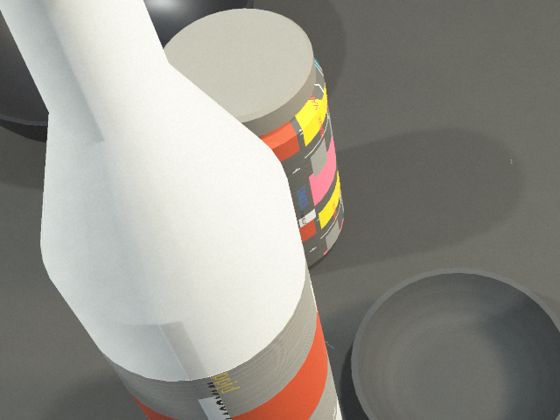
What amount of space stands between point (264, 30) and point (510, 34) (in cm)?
21.6

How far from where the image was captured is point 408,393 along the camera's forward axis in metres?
0.399

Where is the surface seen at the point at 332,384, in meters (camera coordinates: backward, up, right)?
(-0.346, -0.071, 0.021)

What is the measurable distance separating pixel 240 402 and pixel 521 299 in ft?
0.584

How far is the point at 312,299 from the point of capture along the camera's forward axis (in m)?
0.292

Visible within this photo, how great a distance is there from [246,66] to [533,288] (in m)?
0.184

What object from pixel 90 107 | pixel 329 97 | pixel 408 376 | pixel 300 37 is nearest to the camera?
pixel 90 107

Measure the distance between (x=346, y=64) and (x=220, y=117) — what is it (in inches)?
12.80

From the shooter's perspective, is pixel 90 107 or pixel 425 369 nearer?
pixel 90 107

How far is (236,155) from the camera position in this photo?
22.7cm

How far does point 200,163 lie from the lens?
215 millimetres

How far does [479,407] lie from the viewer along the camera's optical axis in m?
0.390

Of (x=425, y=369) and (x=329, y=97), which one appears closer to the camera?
(x=425, y=369)

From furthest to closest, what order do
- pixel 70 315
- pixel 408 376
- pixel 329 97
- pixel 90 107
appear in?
pixel 329 97 > pixel 70 315 > pixel 408 376 > pixel 90 107

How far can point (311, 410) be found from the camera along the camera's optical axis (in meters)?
0.318

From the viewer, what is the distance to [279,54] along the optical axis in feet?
1.218

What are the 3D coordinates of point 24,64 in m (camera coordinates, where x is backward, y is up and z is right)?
(-0.560, 0.096, -0.169)

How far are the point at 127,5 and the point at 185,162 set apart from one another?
1.75 inches

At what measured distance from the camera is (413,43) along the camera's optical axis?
0.541 meters

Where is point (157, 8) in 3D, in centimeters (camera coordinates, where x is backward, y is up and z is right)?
(-58.3, 13.9, -8.4)

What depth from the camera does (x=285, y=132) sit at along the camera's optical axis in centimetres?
36.8

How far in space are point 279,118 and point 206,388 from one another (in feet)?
0.449
